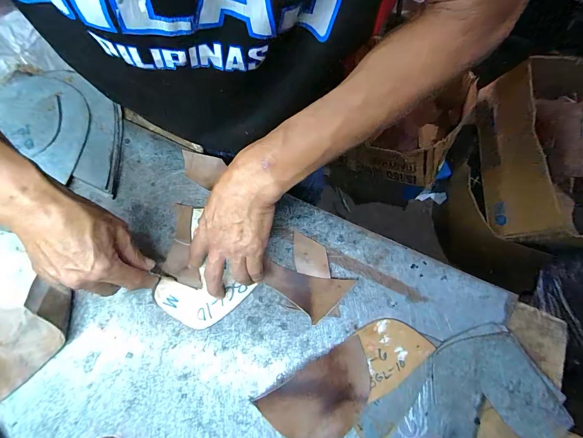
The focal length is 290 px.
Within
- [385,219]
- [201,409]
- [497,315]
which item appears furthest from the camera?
[385,219]

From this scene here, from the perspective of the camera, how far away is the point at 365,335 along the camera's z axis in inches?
13.82

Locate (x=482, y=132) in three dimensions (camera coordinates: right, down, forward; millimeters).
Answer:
(817, -368, 1260)

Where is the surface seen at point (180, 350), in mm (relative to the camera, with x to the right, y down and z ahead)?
(-133, 157, 338)

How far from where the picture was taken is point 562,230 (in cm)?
100.8

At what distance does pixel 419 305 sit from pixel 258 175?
0.266m

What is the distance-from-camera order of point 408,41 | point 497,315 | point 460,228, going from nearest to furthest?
point 408,41, point 497,315, point 460,228

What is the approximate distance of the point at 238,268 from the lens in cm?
30.6

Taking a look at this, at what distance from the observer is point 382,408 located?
1.078ft

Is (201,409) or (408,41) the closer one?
(408,41)

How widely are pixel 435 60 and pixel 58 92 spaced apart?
0.485m

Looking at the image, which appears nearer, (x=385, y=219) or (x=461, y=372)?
(x=461, y=372)

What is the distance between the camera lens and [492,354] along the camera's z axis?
1.117ft

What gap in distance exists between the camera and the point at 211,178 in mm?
402

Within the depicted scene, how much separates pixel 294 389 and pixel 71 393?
254 millimetres

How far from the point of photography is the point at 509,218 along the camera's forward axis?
114.8 cm

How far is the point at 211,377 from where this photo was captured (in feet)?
1.092

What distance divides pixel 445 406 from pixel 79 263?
414 millimetres

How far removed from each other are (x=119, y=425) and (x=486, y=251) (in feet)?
4.515

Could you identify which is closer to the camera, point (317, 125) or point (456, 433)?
point (317, 125)

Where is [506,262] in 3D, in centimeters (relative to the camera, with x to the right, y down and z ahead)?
(85.5, 17.3, 116.5)

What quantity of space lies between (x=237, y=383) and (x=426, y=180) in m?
1.104

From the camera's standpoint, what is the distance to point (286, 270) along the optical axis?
1.222ft
